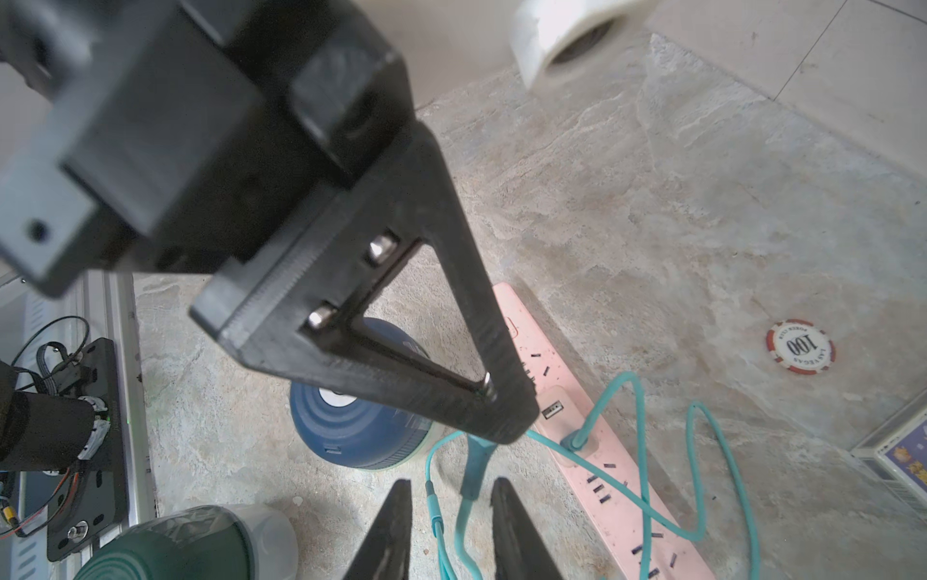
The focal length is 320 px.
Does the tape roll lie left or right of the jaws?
right
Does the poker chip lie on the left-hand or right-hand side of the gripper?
right
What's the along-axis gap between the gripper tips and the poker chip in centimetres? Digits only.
14.9
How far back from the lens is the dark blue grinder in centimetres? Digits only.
17.6
